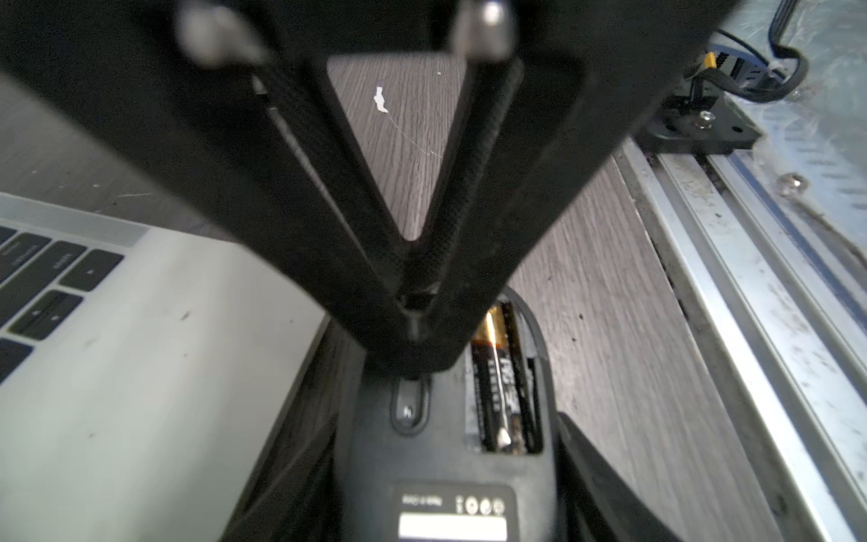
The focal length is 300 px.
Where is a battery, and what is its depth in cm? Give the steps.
Position in the image: (498, 401)
Opposite edges: (475, 382), (515, 378)
Apparent size = √((515 - 475)² + (382 - 378)²) = 40 px
True size ≈ 1.1 cm
Depth = focal length · true size / apparent size = 300 · 1.1 / 40 = 8.2 cm
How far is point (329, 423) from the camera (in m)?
0.086
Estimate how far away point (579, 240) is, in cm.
14.9
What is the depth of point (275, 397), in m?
0.099
